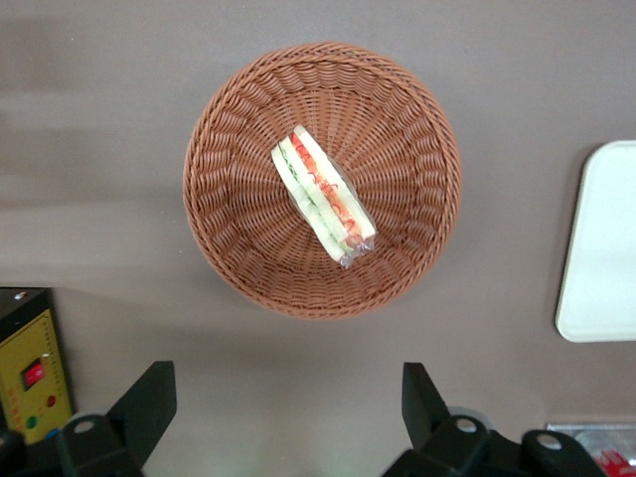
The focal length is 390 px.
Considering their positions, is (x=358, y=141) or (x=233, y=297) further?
(x=233, y=297)

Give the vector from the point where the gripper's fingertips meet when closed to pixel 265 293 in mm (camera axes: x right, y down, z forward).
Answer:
(-52, 6, 285)

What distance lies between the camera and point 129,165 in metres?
0.447

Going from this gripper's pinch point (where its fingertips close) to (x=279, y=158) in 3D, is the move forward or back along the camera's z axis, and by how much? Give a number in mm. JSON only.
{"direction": "forward", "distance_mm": 239}

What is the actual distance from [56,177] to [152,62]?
179mm

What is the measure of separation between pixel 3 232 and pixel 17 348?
14.5 centimetres

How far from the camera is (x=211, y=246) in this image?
16.62 inches

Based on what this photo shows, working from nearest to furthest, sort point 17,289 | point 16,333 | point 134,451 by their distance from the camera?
point 134,451 < point 16,333 < point 17,289

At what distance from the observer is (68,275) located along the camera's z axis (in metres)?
0.489

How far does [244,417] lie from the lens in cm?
56.4

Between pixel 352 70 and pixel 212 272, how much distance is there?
291 mm

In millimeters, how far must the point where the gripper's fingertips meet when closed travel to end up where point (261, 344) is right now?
378

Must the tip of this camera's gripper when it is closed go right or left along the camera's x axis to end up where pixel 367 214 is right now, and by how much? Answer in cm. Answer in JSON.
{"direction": "right", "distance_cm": 5.6}

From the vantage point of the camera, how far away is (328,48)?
36.1 centimetres

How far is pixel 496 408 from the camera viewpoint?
1.864 feet

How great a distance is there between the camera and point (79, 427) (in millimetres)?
102

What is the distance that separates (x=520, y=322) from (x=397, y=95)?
1.146 feet

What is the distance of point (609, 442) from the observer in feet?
1.857

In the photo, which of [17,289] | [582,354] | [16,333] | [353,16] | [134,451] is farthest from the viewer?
[582,354]

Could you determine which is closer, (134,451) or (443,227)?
(134,451)

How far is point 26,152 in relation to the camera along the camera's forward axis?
44.0 centimetres

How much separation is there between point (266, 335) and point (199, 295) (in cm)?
10.4

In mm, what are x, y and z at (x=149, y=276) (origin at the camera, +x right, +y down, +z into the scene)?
(-219, 42, 491)

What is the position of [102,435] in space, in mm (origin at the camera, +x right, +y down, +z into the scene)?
(-57, 50, 100)

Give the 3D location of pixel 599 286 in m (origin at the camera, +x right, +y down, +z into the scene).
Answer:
(0.370, 0.057, 0.507)

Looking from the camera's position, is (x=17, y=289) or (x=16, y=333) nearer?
(x=16, y=333)

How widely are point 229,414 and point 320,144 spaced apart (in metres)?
0.407
